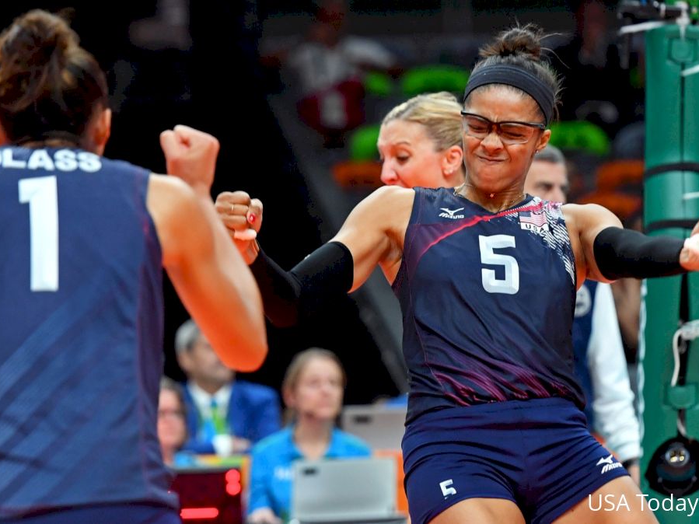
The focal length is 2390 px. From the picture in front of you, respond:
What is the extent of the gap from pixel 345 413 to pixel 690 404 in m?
6.65

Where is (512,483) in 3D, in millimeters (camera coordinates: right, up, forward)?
(454, -621, 6700)

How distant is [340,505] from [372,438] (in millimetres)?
3401

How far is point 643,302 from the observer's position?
998 centimetres

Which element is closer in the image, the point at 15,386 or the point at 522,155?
the point at 15,386

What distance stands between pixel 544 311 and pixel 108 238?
2.23m

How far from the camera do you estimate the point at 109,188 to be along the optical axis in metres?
5.16

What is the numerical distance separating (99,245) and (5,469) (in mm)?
542

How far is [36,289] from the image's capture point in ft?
16.2

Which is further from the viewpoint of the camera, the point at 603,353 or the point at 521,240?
the point at 603,353

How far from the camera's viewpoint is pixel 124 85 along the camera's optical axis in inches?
878

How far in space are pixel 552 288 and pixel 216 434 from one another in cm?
1031

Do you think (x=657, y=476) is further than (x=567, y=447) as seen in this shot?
Yes

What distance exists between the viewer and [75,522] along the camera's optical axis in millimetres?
4753

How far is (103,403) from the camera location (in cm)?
492

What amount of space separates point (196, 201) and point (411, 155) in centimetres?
356

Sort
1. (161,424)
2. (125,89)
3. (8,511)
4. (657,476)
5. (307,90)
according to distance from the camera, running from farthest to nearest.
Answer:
(307,90)
(125,89)
(161,424)
(657,476)
(8,511)

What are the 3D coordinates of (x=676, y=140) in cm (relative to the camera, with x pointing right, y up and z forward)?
(136, 50, 993)

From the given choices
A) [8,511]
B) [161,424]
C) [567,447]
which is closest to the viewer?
[8,511]

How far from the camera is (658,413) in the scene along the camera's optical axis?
962cm

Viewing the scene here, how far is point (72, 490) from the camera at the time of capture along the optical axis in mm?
4777

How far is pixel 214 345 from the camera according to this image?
18.1 ft

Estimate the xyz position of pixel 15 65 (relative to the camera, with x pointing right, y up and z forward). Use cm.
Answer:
(-73, 43, 523)
